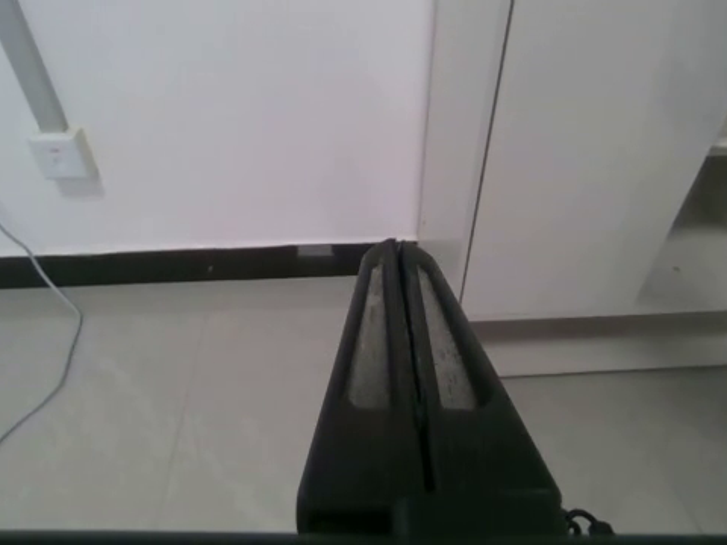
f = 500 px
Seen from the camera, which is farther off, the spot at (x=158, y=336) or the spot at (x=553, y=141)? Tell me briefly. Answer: The spot at (x=158, y=336), by depth.
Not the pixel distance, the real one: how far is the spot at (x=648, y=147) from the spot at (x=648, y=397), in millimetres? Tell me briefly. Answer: Around 404 mm.
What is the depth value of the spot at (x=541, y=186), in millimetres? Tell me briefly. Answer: Roughly 526 mm.
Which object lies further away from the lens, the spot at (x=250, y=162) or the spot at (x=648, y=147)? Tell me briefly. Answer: The spot at (x=250, y=162) is the farther one.
